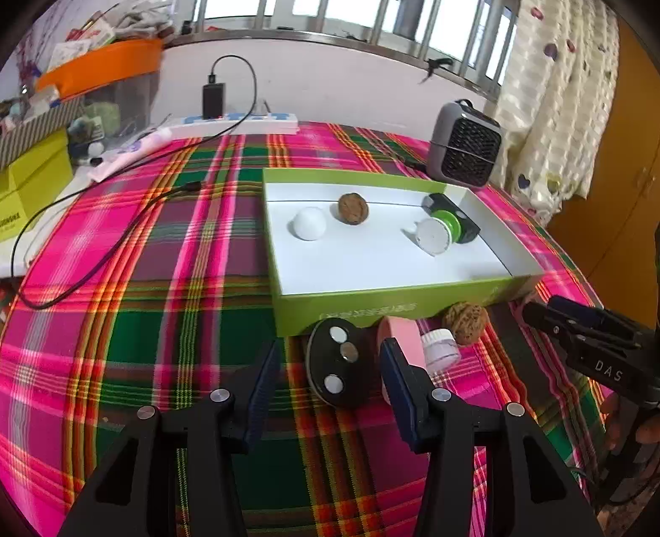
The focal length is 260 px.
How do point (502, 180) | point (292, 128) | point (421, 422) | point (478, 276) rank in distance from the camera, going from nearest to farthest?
point (421, 422) → point (478, 276) → point (292, 128) → point (502, 180)

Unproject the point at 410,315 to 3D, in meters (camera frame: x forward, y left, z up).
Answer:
(0.154, -0.050, -0.029)

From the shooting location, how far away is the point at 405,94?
1.805 ft

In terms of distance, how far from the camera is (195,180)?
0.250 meters

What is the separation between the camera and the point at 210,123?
1.155ft

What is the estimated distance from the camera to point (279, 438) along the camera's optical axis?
102mm

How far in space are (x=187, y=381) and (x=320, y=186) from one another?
19.6cm

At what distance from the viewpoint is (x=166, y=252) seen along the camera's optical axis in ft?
0.558

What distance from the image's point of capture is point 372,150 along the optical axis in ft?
1.346

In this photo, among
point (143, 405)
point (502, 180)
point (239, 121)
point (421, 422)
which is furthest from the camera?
point (502, 180)

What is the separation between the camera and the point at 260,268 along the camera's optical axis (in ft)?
0.574

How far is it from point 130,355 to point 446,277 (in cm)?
23.6

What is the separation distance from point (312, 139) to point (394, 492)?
1.506 ft

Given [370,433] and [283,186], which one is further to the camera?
[283,186]

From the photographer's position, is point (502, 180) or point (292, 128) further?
point (502, 180)

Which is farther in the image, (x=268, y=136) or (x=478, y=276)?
(x=268, y=136)

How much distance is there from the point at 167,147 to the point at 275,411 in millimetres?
408

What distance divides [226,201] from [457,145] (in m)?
0.314

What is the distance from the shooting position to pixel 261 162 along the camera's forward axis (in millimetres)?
301

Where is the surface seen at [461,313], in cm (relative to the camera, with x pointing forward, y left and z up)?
(14.6, -8.2, -2.8)

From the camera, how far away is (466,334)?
0.460 ft

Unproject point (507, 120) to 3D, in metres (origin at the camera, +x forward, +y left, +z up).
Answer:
(0.554, -0.532, 0.454)

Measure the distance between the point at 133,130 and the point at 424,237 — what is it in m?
0.583
